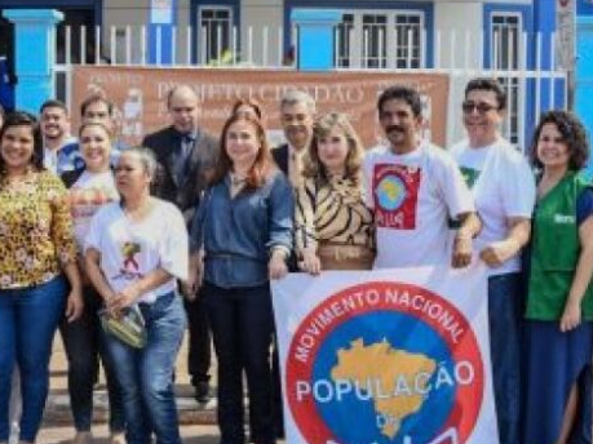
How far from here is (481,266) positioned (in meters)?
5.77

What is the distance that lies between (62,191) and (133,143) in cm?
333

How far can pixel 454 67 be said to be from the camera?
9804mm

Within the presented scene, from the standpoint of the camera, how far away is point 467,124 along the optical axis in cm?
594

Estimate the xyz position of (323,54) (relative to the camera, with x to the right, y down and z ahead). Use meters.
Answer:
(0.21, -1.30, 9.72)

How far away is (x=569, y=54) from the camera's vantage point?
7.66 metres

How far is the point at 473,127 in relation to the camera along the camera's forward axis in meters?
5.91

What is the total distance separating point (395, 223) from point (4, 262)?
1842 mm

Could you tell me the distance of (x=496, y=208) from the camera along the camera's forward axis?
576cm

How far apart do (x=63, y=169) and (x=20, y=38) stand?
9.78 feet

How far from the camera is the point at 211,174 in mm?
6056

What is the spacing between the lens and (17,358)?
19.9 feet

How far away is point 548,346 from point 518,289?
11.6 inches

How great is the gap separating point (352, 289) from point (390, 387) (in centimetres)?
49

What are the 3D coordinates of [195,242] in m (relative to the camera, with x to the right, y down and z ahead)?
(-0.49, 0.10, 6.11)

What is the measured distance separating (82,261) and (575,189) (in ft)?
7.74

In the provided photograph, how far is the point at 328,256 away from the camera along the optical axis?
19.3 feet

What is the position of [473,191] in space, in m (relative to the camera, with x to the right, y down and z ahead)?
(0.82, -0.14, 5.80)
